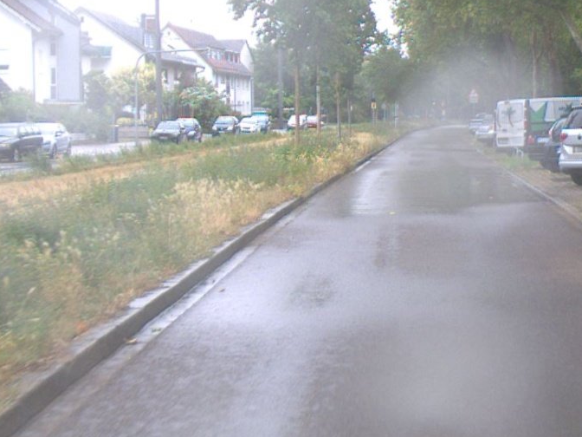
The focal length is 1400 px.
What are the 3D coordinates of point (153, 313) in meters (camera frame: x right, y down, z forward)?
(-0.98, 0.64, 10.34)

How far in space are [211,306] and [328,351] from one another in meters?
2.26

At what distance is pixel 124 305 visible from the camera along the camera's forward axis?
402 inches

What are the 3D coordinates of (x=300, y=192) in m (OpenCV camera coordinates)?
(0.16, -0.41, 23.53)

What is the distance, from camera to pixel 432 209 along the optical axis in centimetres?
2122

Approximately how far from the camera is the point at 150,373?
8413mm

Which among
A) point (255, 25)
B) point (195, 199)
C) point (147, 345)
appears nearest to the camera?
point (147, 345)

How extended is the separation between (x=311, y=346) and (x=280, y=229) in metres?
8.90

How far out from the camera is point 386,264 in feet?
45.4

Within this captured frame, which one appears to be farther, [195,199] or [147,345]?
[195,199]

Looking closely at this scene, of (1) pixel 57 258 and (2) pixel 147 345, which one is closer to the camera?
(2) pixel 147 345

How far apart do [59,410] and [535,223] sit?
40.2ft

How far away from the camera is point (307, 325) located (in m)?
10.1

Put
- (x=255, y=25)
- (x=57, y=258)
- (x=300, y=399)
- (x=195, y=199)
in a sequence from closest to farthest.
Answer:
(x=300, y=399)
(x=57, y=258)
(x=195, y=199)
(x=255, y=25)

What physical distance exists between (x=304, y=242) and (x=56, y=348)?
7879 mm

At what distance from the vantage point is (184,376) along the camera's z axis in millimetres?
8204

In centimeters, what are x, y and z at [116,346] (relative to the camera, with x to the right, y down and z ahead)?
(-109, 76, 908)

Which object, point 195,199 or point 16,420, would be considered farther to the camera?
point 195,199

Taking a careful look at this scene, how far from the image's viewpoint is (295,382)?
8169 mm

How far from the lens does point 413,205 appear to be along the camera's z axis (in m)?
22.0

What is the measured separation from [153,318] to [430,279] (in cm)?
321

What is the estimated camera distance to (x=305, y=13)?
109 feet

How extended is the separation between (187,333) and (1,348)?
1.67 metres
